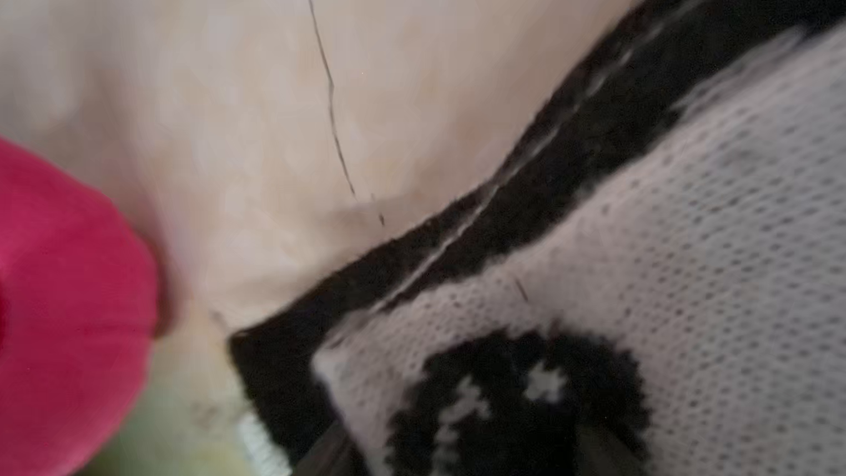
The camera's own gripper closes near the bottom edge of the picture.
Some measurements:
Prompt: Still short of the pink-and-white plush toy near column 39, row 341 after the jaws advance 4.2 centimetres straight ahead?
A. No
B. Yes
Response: A.

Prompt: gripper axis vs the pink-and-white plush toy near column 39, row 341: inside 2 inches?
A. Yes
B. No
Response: B.

